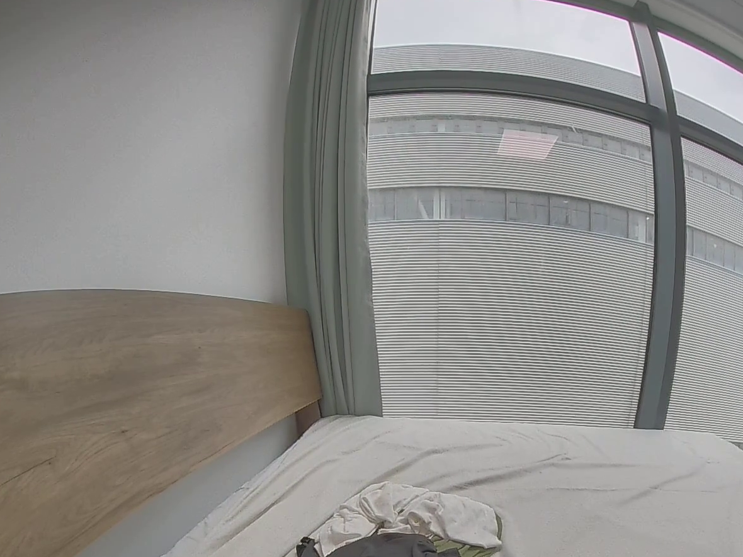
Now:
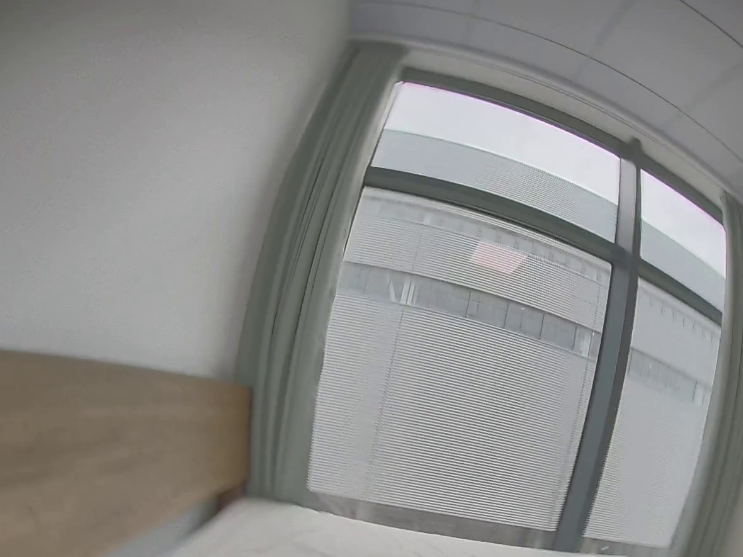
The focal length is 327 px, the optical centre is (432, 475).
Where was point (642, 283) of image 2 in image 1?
[686, 145]
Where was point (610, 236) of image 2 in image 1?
[640, 99]
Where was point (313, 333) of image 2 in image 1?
[356, 244]
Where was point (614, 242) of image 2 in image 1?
[646, 103]
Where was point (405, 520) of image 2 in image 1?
[482, 415]
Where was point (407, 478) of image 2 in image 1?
[477, 371]
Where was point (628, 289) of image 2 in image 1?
[670, 148]
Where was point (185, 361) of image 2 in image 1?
[240, 293]
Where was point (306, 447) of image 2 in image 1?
[373, 357]
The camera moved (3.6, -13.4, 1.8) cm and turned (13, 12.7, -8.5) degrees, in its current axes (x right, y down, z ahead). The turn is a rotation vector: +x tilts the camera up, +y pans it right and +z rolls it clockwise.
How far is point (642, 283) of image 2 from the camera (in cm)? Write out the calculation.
In image 1: (686, 145)
Lens distortion: too large to triangulate
Estimated depth ≈ 148.5 cm
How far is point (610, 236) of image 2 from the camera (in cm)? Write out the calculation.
In image 1: (640, 99)
Lens distortion: too large to triangulate
Estimated depth ≈ 146.1 cm
